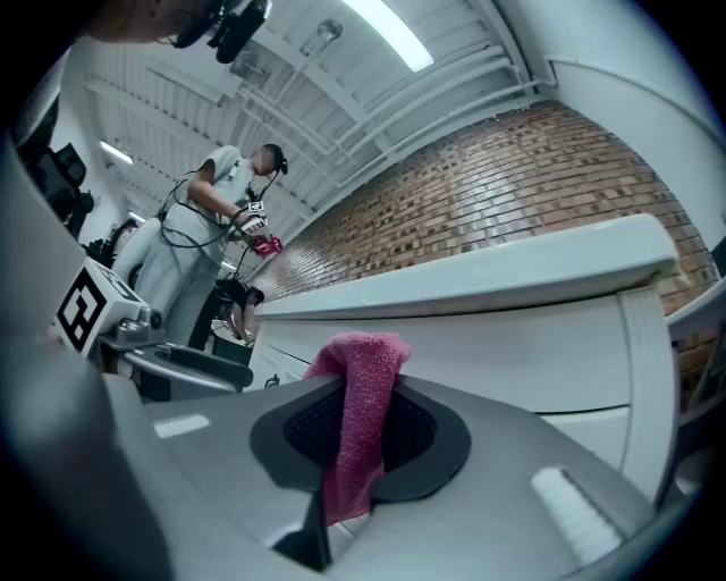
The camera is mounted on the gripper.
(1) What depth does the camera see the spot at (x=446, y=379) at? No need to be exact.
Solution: 154 mm.
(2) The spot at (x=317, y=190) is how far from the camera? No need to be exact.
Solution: 2346 mm.
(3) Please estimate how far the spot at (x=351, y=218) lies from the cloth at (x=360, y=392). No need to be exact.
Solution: 1741 mm.
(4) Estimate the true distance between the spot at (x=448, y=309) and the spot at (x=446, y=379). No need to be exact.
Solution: 74 mm.
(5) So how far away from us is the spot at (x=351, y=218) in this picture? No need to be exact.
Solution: 1642 mm.
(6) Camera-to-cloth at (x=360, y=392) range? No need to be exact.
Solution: 73 mm.
